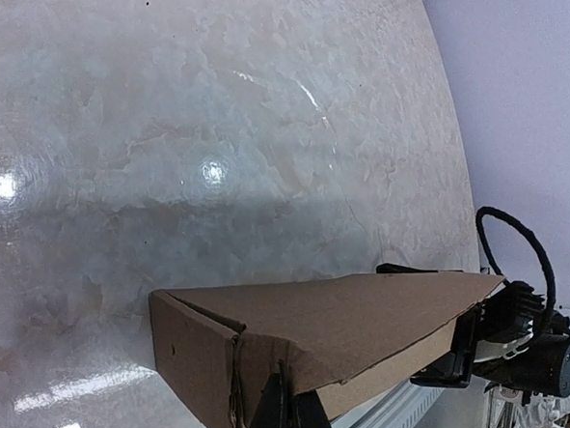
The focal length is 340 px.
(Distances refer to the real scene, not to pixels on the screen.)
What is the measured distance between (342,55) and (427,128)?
23.1 centimetres

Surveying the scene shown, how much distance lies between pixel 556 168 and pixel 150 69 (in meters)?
0.77

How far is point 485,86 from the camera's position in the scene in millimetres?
669

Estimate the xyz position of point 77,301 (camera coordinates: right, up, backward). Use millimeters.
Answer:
(-109, -46, -152)

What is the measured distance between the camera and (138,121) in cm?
18.9

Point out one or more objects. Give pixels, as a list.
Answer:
- box (340,323)
- black cable (526,234)

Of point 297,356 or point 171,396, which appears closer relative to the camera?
point 297,356

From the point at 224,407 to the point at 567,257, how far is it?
770mm

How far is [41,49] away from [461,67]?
2.768ft

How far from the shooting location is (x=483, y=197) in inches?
27.44

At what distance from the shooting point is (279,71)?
28.1cm

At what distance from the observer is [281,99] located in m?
0.28

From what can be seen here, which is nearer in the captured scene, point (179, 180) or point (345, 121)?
point (179, 180)

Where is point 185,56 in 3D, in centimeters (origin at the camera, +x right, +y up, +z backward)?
(-7.0, 11.1, -21.6)

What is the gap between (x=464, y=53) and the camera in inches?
27.40

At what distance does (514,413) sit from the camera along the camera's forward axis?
0.90 meters

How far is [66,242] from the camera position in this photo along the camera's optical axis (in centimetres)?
15.3

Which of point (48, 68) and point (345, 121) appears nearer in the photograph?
point (48, 68)
